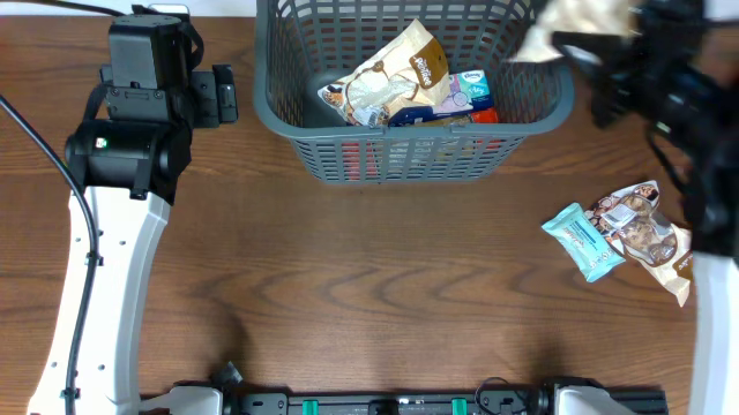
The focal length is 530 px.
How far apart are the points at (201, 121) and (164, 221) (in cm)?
18.6
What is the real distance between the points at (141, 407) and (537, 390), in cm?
49.8
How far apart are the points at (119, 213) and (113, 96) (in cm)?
11.4
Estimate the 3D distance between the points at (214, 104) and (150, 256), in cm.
21.9
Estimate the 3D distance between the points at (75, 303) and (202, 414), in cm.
29.5
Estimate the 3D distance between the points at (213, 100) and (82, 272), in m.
0.261
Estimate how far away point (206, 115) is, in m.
0.596
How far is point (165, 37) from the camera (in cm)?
45.2
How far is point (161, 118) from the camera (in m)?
0.461
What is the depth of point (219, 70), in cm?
60.2
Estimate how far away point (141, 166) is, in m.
0.414
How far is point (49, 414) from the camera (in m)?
0.372
